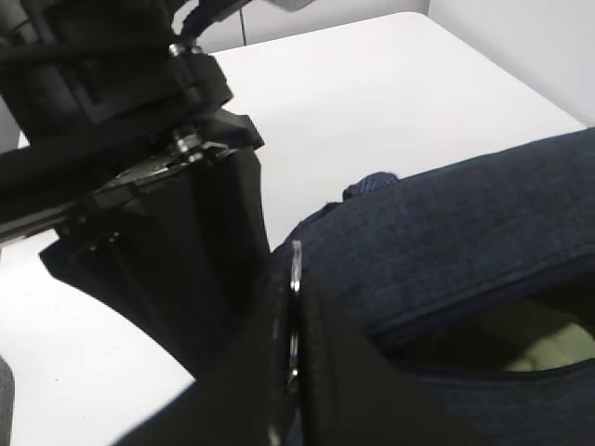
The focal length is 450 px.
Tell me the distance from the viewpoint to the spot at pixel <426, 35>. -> 68.9 centimetres
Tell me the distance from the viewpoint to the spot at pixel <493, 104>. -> 55.0 centimetres
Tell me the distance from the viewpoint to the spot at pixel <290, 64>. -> 65.7 centimetres
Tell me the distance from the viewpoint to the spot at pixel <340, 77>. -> 62.2 centimetres
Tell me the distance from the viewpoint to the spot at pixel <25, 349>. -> 35.7 centimetres
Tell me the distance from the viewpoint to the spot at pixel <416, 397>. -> 6.7 centimetres
